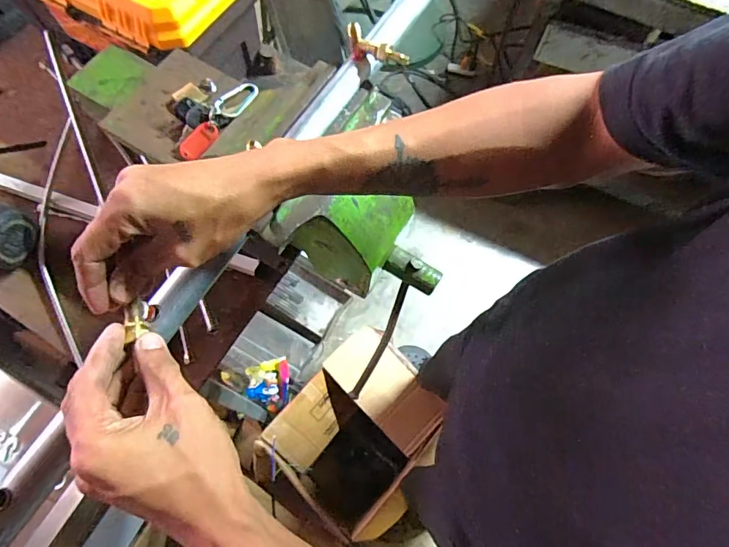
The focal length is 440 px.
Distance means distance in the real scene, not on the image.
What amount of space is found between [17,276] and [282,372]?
62.9 centimetres

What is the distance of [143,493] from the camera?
238 mm

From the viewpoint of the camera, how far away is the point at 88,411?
253mm

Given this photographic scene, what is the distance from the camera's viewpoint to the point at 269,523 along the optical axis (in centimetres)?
25.1

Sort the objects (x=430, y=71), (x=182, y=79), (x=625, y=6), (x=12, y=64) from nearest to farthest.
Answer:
(x=182, y=79), (x=12, y=64), (x=625, y=6), (x=430, y=71)

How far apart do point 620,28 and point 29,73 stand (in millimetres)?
1133

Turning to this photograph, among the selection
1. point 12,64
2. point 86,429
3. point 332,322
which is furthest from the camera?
point 332,322

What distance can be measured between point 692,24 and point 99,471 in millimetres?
1179

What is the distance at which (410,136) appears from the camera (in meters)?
0.299

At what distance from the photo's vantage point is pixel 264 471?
100.6cm

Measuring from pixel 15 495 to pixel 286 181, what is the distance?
0.293 m

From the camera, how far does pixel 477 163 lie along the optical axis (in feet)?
1.015

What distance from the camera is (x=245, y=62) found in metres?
0.690

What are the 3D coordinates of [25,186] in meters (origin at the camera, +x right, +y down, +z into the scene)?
(-0.488, -0.125, 0.634)

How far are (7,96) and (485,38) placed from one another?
139.0 cm

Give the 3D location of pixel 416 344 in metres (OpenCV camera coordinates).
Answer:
(0.154, 0.213, 1.311)

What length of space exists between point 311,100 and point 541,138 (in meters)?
0.227

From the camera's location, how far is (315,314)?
1294 mm

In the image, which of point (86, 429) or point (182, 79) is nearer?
point (86, 429)

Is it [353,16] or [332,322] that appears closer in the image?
[332,322]

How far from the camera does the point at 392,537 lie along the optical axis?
1.130 metres

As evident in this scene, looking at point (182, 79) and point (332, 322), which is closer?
point (182, 79)

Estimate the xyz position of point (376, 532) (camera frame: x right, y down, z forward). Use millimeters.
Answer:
(27, 573, 974)
